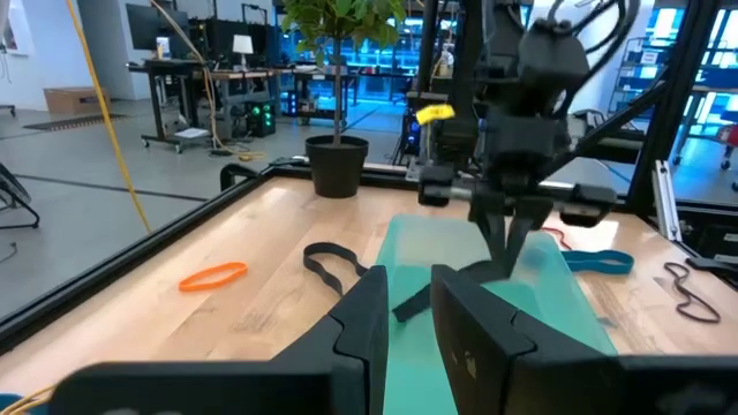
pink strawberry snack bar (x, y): No pink strawberry snack bar in this image
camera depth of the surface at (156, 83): 4.2 m
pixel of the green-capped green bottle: No green-capped green bottle in this image
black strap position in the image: (416, 302)
